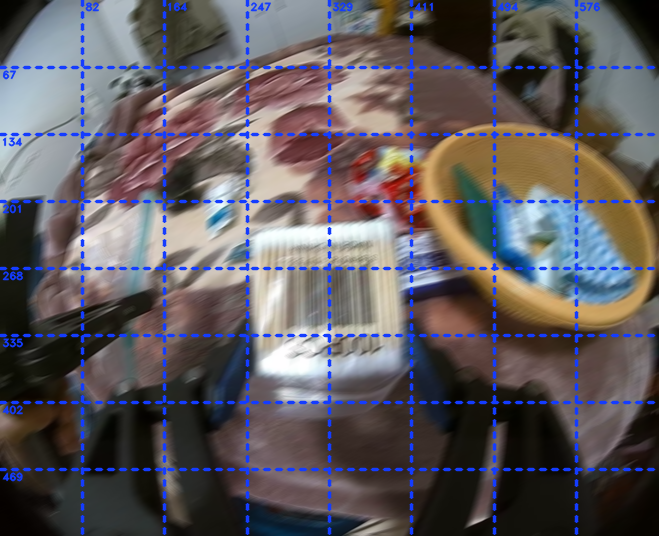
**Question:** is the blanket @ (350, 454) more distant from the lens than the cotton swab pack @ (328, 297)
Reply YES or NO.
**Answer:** YES

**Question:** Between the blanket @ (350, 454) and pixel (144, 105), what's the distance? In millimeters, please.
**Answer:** About 1344 millimetres.

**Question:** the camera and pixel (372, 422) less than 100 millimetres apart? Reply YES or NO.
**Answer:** NO

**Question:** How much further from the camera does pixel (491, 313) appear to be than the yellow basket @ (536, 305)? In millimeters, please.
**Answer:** It's 98 millimetres farther away.

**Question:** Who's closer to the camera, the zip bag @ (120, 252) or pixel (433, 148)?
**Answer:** The zip bag @ (120, 252) is closer to the camera.

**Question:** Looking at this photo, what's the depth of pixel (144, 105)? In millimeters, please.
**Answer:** Close to 755 millimetres.

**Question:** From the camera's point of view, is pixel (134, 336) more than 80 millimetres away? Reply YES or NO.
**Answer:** YES

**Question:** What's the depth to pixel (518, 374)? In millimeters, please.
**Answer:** That's 162 millimetres.

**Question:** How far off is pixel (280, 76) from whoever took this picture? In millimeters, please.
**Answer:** 694 millimetres, roughly.

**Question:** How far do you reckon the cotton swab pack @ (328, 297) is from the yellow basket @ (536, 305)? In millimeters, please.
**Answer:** Around 131 millimetres.

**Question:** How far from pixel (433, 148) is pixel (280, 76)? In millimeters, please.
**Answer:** 662 millimetres or so.

